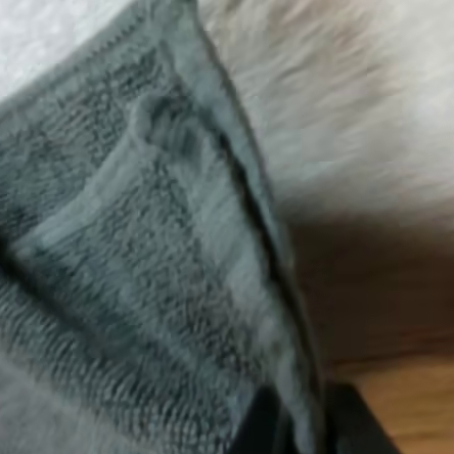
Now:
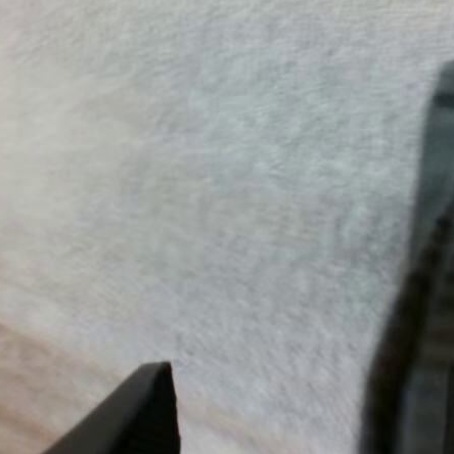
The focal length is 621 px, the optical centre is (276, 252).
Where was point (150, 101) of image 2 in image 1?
out of view
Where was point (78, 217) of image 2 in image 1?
out of view
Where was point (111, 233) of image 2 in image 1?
out of view
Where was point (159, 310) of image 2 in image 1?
out of view
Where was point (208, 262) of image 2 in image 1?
out of view
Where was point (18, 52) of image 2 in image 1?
out of view
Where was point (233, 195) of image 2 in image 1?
out of view
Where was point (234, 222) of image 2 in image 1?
out of view
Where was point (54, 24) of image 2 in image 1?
out of view
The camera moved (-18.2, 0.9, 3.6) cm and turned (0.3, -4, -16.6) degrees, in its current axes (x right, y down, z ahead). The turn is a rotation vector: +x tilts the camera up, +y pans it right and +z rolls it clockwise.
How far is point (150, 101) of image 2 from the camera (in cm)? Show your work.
Same point in image 1: out of view, so can't triangulate
Depth ≈ 27.8 cm
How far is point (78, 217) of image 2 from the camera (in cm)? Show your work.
Same point in image 1: out of view, so can't triangulate
Depth ≈ 31.1 cm
